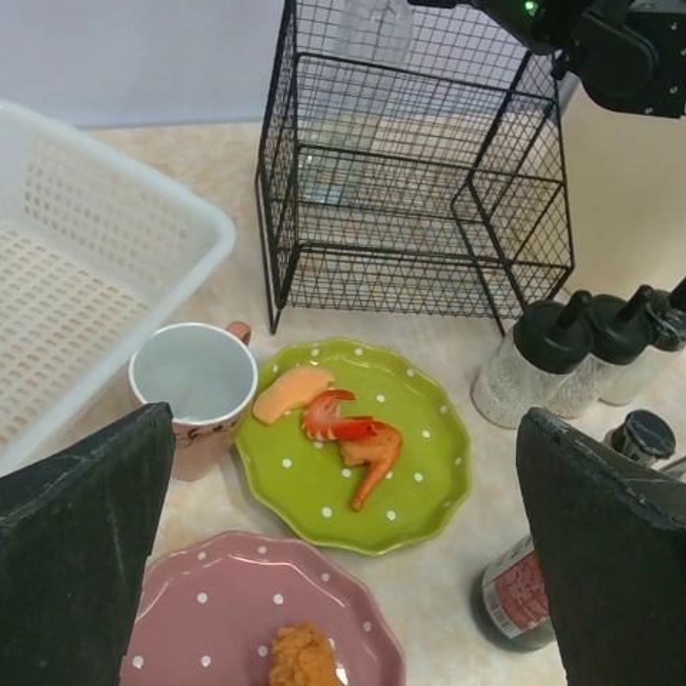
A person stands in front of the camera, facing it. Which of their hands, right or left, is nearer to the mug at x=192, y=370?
right
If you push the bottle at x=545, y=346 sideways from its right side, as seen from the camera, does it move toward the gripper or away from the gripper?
toward the gripper
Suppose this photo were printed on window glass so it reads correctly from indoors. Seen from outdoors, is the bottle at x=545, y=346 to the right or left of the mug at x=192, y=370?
left
